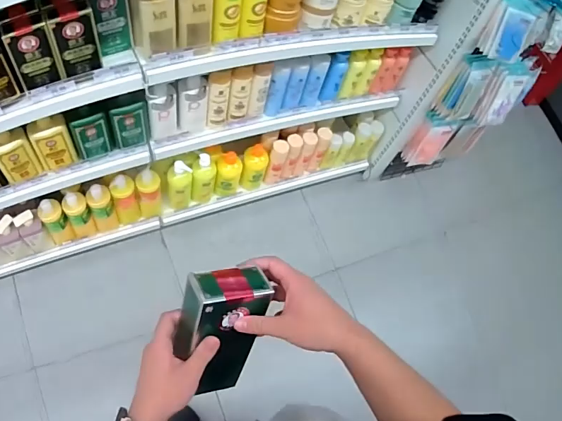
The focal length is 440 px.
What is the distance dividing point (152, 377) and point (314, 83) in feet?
3.25

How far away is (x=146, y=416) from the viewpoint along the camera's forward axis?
16.88 inches

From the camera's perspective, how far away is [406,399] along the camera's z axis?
0.43 m

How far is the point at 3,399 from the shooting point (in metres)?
1.16

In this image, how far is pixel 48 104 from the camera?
0.81 meters

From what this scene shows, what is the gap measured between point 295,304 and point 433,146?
50.37 inches

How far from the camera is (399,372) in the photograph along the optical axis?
0.45 meters

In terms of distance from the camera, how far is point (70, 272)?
4.551 feet

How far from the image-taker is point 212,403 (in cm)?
129.1

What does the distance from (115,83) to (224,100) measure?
333 millimetres

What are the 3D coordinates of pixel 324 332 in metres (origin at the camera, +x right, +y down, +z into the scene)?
(0.051, 0.130, 0.465)

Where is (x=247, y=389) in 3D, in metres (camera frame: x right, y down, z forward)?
(-0.095, 0.600, 1.382)

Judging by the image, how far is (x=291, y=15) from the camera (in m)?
0.96

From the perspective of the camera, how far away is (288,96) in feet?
4.12

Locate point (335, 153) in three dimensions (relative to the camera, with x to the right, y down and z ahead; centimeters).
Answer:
(20.5, -20.7, 157.5)

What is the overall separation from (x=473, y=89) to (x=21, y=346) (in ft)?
5.72
